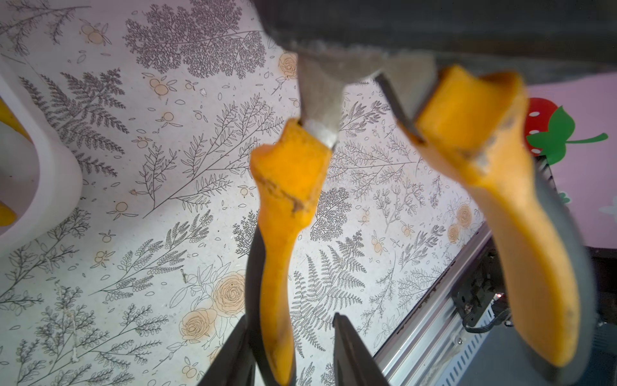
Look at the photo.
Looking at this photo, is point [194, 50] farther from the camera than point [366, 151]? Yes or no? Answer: no
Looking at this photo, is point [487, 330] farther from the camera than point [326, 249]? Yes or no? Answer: yes
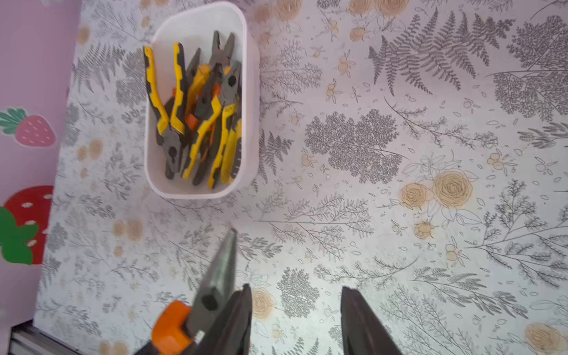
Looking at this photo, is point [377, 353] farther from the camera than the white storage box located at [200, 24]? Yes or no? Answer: no
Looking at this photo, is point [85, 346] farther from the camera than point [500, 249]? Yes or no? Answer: yes
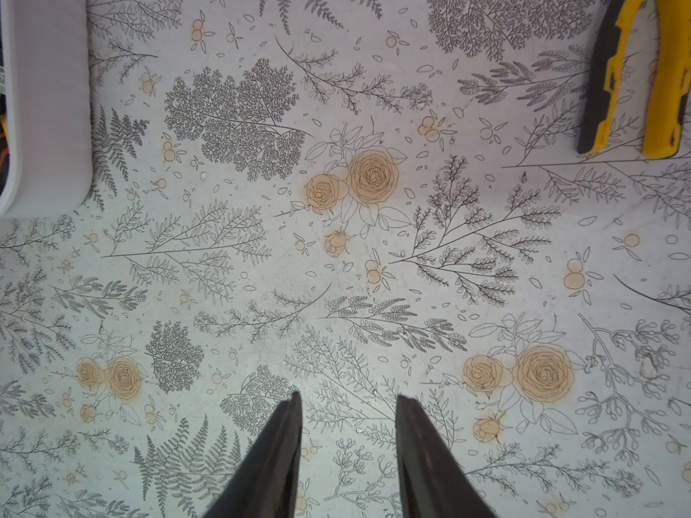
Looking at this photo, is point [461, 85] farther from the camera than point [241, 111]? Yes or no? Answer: no
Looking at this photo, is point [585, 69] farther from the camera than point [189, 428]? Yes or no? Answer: no
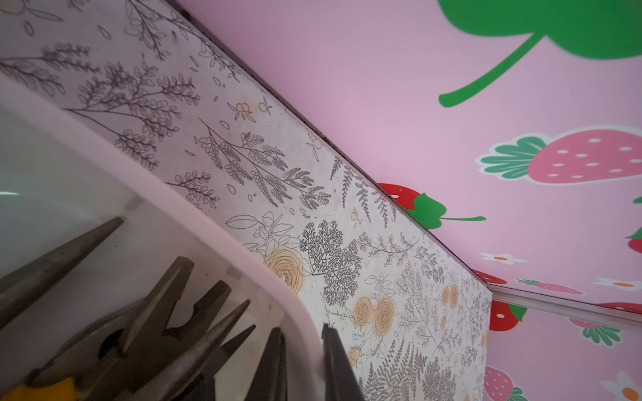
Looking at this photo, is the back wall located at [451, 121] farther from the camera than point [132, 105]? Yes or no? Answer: yes
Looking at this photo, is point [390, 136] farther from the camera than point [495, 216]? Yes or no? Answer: no
